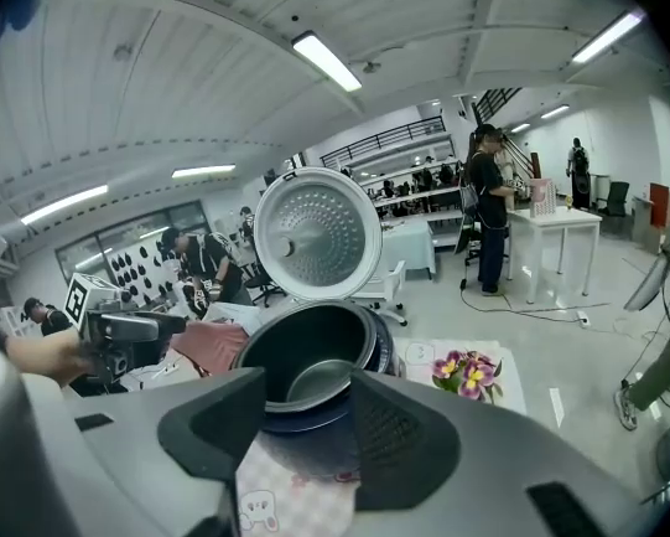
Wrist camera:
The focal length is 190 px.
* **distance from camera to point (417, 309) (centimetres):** 184
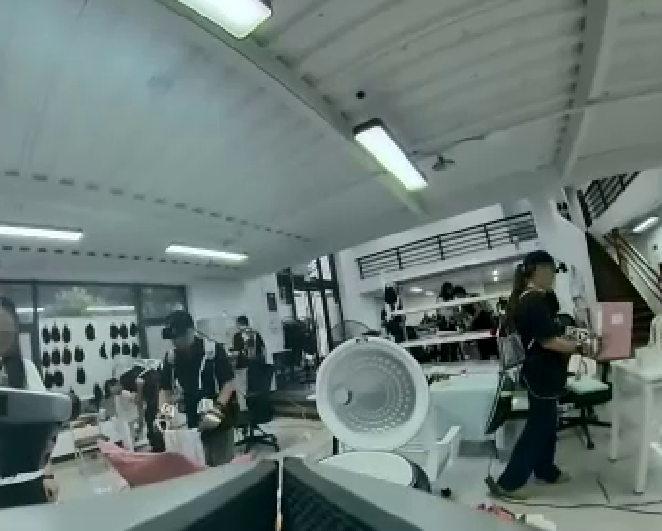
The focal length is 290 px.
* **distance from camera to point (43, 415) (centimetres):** 15
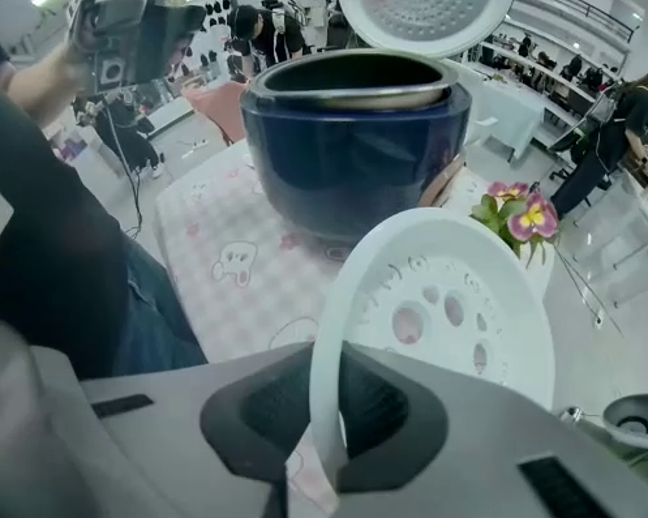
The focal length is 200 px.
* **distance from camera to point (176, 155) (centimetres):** 199
